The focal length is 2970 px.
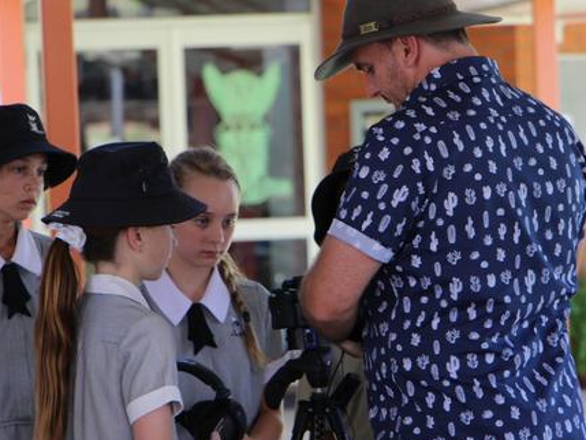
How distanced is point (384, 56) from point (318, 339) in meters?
0.88

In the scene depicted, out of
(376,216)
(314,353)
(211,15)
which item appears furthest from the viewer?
(211,15)

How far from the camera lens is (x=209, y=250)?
591cm

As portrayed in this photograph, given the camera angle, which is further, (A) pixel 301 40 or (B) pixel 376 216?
(A) pixel 301 40

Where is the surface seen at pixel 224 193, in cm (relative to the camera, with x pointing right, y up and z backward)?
(-14, 5, -603)

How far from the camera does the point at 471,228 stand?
467 centimetres

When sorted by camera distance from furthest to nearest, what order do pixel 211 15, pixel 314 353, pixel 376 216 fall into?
pixel 211 15
pixel 314 353
pixel 376 216

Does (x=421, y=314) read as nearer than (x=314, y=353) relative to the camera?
Yes

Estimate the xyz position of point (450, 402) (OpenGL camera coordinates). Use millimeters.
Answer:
(247, -287, -4669)

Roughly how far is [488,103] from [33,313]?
1.67 metres

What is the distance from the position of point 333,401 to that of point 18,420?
0.70 m

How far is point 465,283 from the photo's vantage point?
4657mm

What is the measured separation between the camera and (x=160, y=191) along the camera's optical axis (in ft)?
17.4

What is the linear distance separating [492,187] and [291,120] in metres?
15.3

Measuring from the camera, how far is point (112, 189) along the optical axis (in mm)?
5245

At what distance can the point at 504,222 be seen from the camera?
4.69 metres

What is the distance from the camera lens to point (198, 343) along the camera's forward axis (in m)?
5.76

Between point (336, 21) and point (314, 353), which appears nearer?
point (314, 353)

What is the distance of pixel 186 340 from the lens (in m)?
5.81

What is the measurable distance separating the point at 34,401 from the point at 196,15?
45.7ft

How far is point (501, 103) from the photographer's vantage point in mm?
4834

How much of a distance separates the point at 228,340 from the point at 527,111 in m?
1.23

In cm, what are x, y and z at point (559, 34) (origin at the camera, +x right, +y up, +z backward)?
(181, 126, -2015)
